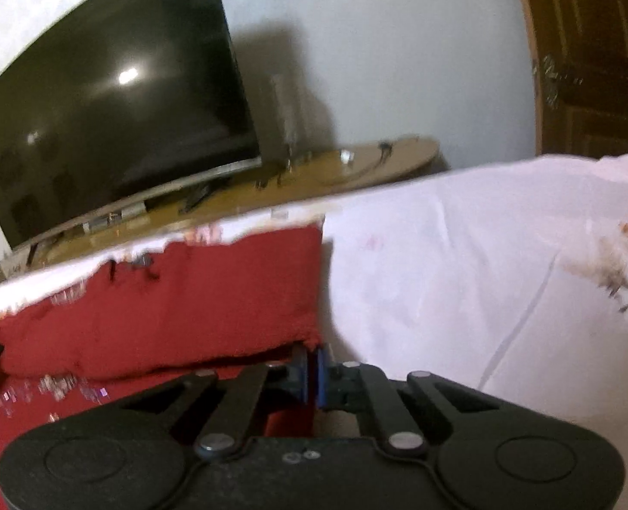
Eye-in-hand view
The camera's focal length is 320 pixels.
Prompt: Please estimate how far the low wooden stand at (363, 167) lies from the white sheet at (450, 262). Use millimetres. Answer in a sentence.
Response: Going straight from the low wooden stand at (363, 167) to the white sheet at (450, 262) covers 588 mm.

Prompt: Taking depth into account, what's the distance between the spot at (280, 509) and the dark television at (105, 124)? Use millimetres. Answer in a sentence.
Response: The segment joining the spot at (280, 509) and the dark television at (105, 124) has a length of 995 mm.

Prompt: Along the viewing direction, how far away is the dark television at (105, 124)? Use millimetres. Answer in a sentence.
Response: The distance from the camera to the dark television at (105, 124) is 715 mm.

